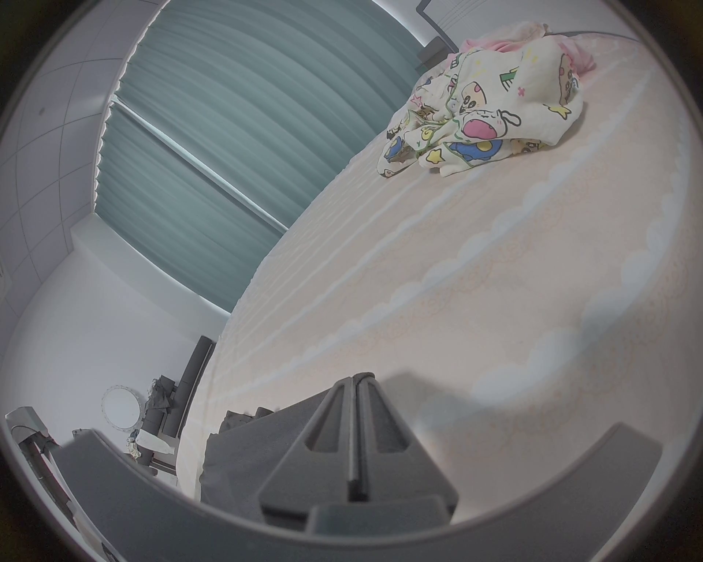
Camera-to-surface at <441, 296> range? About 0.109 meters
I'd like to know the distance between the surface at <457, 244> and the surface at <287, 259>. About 0.525 meters
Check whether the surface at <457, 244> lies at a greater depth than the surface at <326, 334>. No
